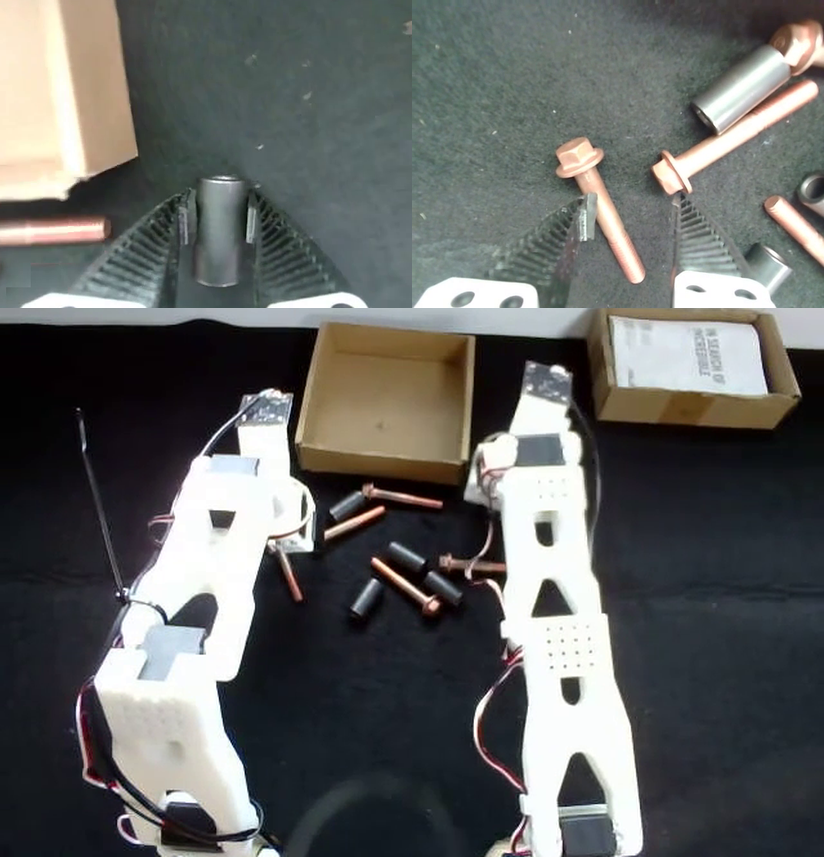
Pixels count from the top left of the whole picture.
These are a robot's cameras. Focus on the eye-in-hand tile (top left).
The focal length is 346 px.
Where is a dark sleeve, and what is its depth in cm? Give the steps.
Position in the image: (217, 228)
Edge pixels: (221, 287), (222, 174)
Span in the image = √((222 - 221)² + (287 - 174)²) = 113 px
True span ≈ 4.1 cm
Distance from the camera = focal length × true span / span in the image = 346 × 4.1 / 113 = 12.6 cm
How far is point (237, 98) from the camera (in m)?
0.128
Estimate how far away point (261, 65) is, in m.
0.125
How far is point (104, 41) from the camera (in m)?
0.115
